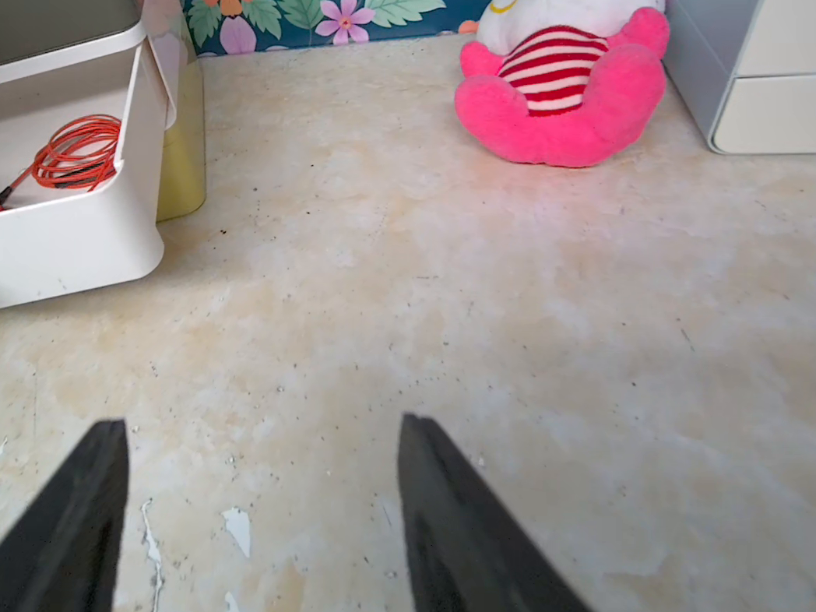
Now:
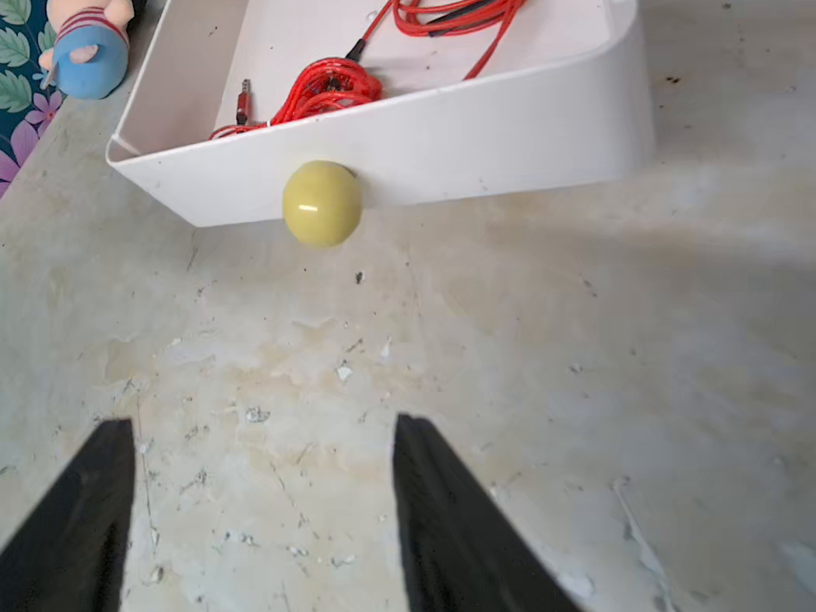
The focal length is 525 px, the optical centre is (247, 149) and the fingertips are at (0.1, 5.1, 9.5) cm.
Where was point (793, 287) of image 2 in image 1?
[255, 352]
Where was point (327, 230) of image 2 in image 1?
out of view
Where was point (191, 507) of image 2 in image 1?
out of view
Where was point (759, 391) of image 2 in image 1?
[229, 418]
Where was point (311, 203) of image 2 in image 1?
out of view
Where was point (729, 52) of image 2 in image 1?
[251, 216]
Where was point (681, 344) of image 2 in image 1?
[197, 398]
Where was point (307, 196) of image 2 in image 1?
out of view
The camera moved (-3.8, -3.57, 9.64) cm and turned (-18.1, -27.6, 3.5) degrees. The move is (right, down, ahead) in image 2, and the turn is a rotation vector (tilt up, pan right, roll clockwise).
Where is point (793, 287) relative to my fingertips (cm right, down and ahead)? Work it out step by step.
In image 1: (255, 352)
Lens distortion: small
Without the rotation = (255, 352) rotated by (18.1, 27.6, -3.5) degrees = (532, 179)
Parallax in x = 532 − 793 = -261 px
Pixels from centre = 532 − 247 = 285 px
Depth = (focal length × move right − pixels from centre × move ahead) / parallax = (525 × (-3.8) − 285 × 9.64) / (-261) = (-1995 − 2747.4) / (-261) = -4742.4 / (-261) = 18.2 cm
Right of the camera ≈ 19.0 cm
Down from the camera ≈ 4.5 cm
Offset = (right, down, depth) − fingertips = (19.0, 4.5, 18.2) − (0.1, 5.1, 9.5) = (18.9, -0.6, 8.7) cm
Between the fingers? no
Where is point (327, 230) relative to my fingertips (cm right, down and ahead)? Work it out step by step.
In image 1: out of view, so can't triangulate
Estimated depth ≈ 17.6 cm
Right of the camera = (x − centre x) × depth / focal length = (327 − 247) × 17.6 / 525 = 2.7 cm
Down from the camera = (y − centre y) × depth / focal length = (230 − 149) × 17.6 / 525 = 2.7 cm
Offset = (right, down, depth) − fingertips = (2.7, 2.7, 17.6) − (0.1, 5.1, 9.5) = (2.6, -2.4, 8.1) cm
Between the fingers? no
